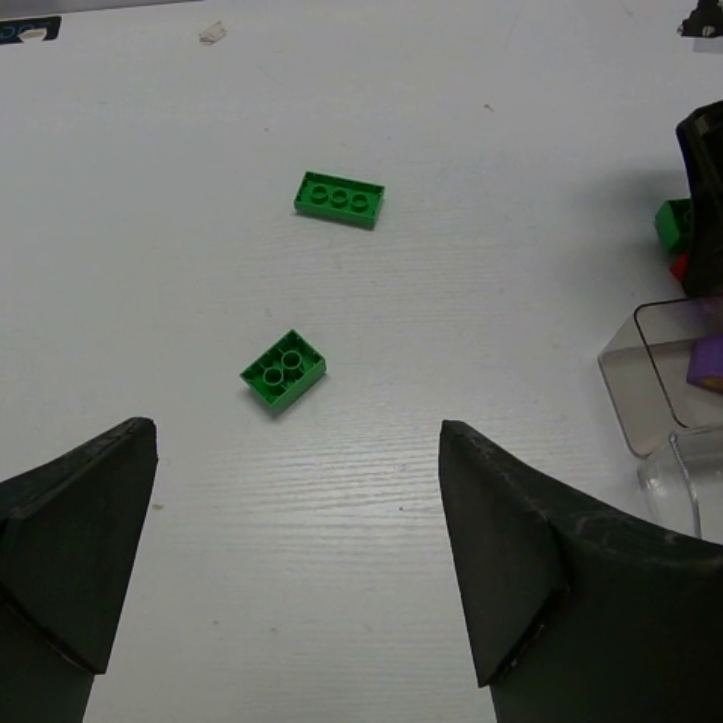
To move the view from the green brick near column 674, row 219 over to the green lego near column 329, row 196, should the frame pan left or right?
Left.
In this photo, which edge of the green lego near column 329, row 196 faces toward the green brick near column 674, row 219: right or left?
Right.
